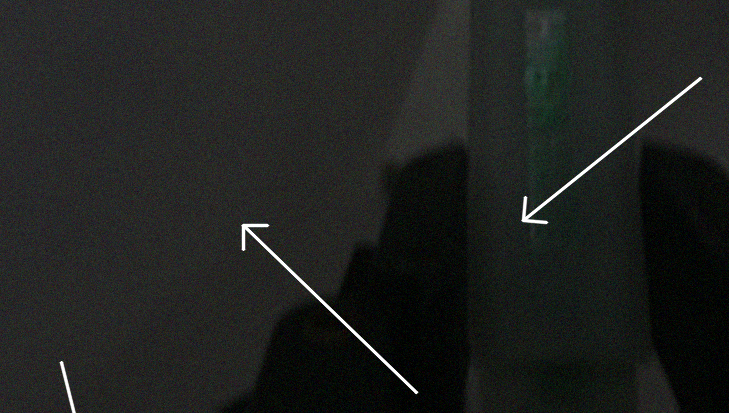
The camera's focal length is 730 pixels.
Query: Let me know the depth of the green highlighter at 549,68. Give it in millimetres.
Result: Looks like 88 millimeters.
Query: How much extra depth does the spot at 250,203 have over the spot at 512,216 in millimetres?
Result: Depth difference is 90 millimeters.
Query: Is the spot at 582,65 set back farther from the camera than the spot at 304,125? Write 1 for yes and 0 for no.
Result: 0
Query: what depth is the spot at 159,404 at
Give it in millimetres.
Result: I'd say 155 millimeters.
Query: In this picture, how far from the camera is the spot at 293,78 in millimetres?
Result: That's 187 millimeters.
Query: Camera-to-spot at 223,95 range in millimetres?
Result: About 185 millimeters from the camera.
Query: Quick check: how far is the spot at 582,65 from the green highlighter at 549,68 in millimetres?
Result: My estimate is 4 millimeters.
